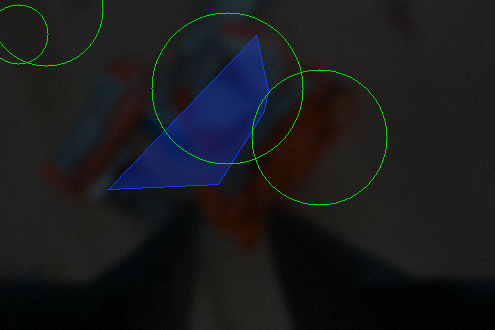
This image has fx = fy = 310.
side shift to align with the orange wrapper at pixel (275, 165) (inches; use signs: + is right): +0.6
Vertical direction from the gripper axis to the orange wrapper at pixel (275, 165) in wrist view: up
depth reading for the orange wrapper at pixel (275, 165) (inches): 4.8
